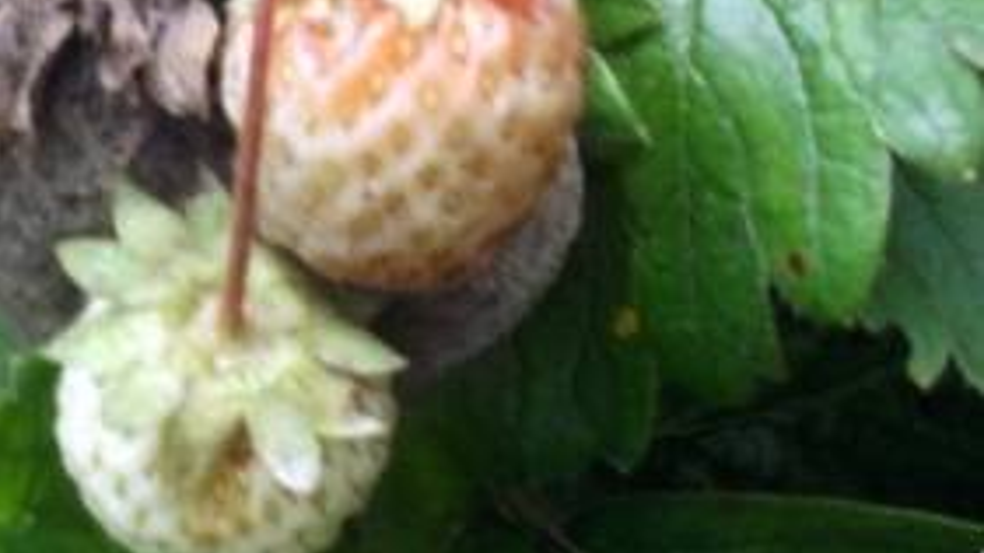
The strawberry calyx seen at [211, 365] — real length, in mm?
27 millimeters
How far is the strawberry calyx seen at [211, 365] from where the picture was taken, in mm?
378 millimeters
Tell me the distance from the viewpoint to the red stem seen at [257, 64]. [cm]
36.9 centimeters
